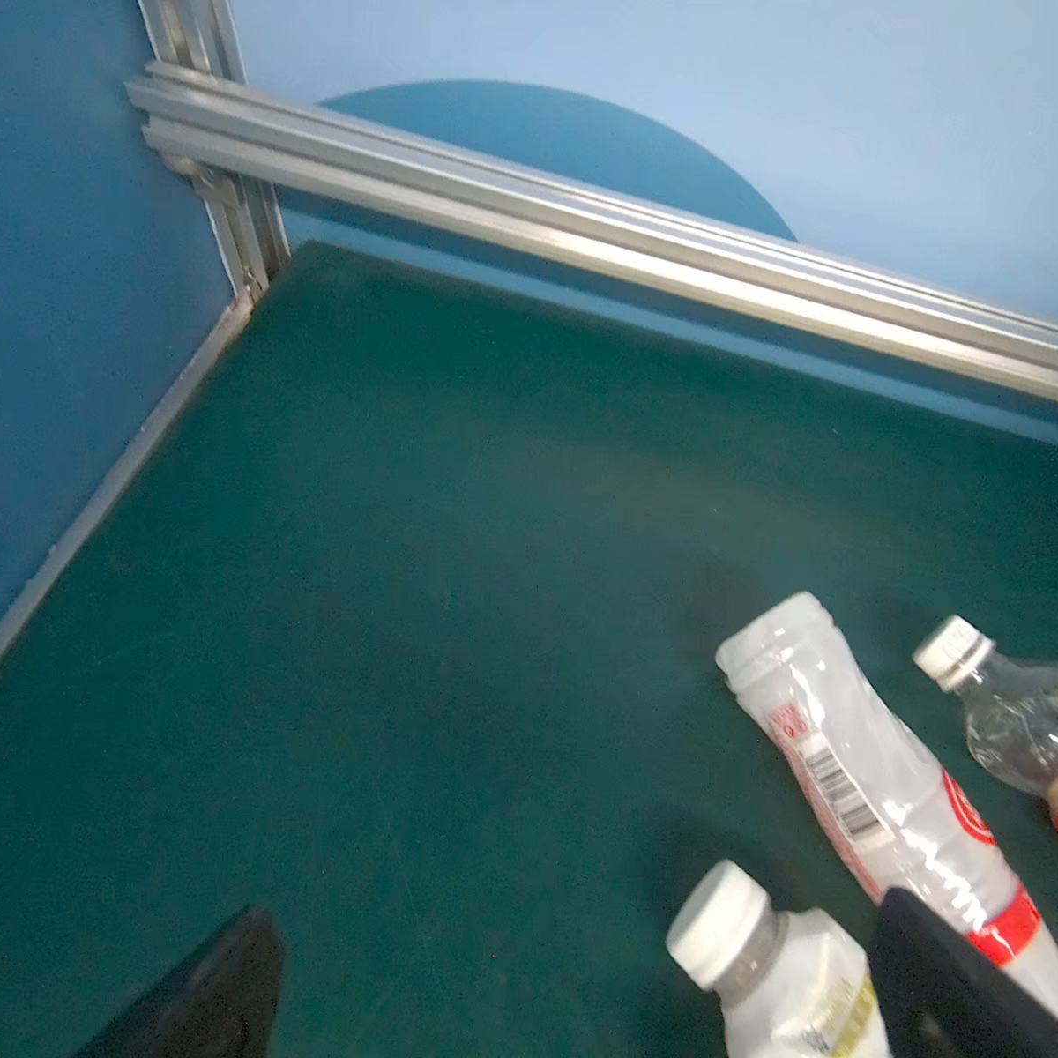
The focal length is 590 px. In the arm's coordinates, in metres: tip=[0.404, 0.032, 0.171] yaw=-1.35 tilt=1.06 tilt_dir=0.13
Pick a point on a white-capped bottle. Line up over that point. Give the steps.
White-capped bottle: pixel (768, 972)
Where the gripper would land: (499, 956)
Gap right in the picture ≈ 0.087 m
Gap up in the picture ≈ -0.006 m
Picture right, in the arm's axes = (cos(yaw), sin(yaw)) = (cos(-1.35), sin(-1.35)) = (0.219, -0.976)
Picture up, in the arm's axes = (-sin(yaw), cos(yaw)) = (0.976, 0.219)
Move = gap right × picture right + gap up × picture up = 0.087 × (0.219, -0.976) + (-0.006) × (0.976, 0.219) = (0.013, -0.086) m
New position = tip + move = (0.404, 0.032) + (0.013, -0.086) = (0.417, -0.054) m
Length of the move = √(0.013² + (-0.086)²) = 0.087 m
Lined up before moving (within 0.02 m)? 0.087 ≥ 0.02, so no
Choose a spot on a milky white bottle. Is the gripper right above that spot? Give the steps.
Milky white bottle: pixel (878, 778)
Where the gripper would land: (499, 956)
Gap right in the picture ≈ 0.142 m
Gap up in the picture ≈ 0.053 m
Picture right, in the arm's axes = (cos(yaw), sin(yaw)) = (cos(-1.35), sin(-1.35)) = (0.219, -0.976)
Picture up, in the arm's axes = (-sin(yaw), cos(yaw)) = (0.976, 0.219)
Move = gap right × picture right + gap up × picture up = 0.142 × (0.219, -0.976) + 0.053 × (0.976, 0.219) = (0.083, -0.127) m
New position = tip + move = (0.404, 0.032) + (0.083, -0.127) = (0.487, -0.095) m
Length of the move = √(0.083² + (-0.127)²) = 0.152 m
Lined up (within 0.02 m)? 0.152 ≥ 0.02, so no
